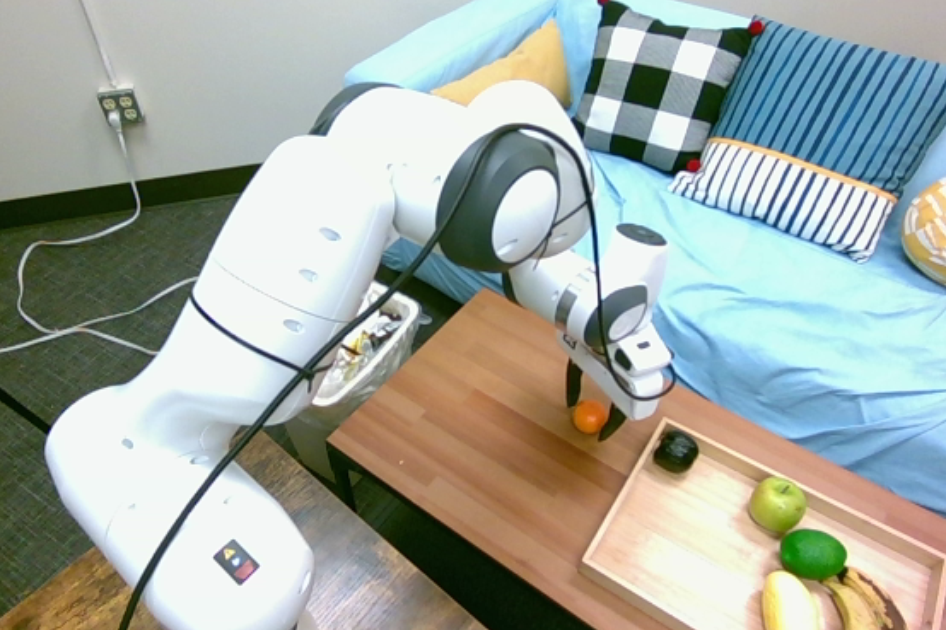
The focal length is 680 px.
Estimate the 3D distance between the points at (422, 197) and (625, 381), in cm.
56.3
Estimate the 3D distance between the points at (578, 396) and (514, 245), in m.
0.67
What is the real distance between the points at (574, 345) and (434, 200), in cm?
61.4
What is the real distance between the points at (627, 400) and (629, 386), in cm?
2.2
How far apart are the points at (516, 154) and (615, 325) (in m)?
0.42
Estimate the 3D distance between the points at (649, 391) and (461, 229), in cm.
55.1
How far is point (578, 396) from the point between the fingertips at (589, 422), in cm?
4.5
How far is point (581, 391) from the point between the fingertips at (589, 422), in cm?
5.1
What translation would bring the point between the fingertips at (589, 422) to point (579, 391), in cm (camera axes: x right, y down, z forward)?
-1.4, -4.8, 1.1
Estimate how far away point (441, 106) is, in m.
0.51
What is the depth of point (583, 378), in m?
1.07
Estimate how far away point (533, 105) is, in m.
0.56
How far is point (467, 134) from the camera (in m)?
0.48
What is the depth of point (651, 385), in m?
0.92
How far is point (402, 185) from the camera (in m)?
0.49
